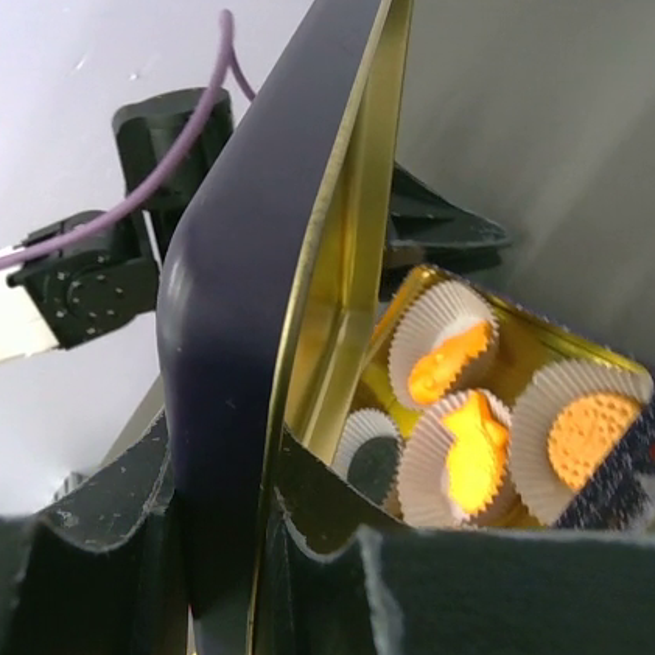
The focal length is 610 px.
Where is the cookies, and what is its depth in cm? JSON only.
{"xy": [588, 430], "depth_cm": 27.2}
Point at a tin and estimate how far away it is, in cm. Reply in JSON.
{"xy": [651, 464], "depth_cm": 24.5}
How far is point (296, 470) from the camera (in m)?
0.094
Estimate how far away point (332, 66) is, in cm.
9.8
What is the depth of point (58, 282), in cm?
35.1
